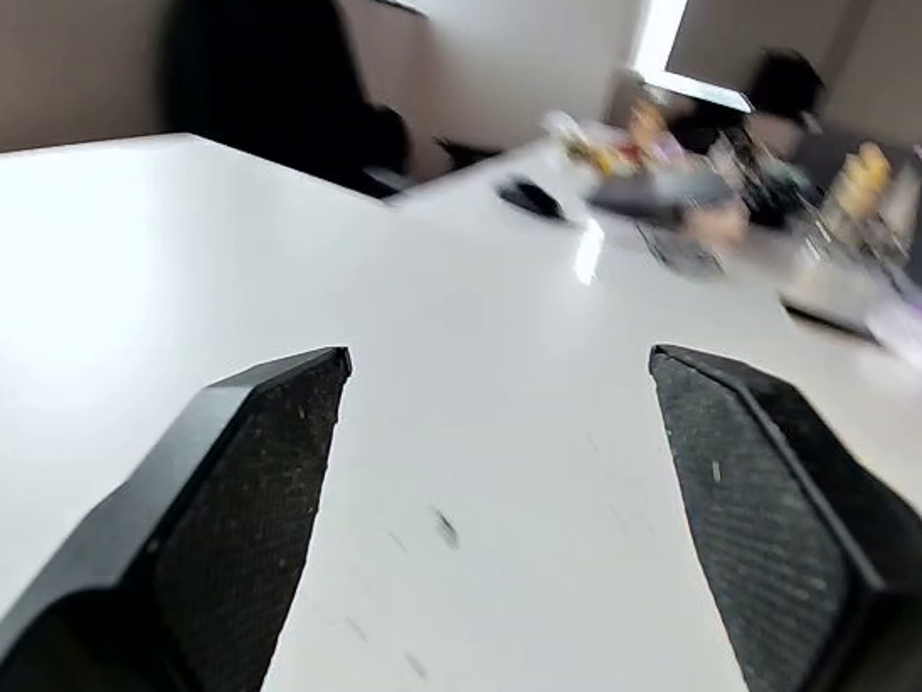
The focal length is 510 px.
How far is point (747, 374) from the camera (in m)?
0.07
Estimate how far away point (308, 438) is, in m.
0.08
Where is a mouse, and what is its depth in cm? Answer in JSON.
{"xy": [520, 191], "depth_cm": 71.4}
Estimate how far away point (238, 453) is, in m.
0.06
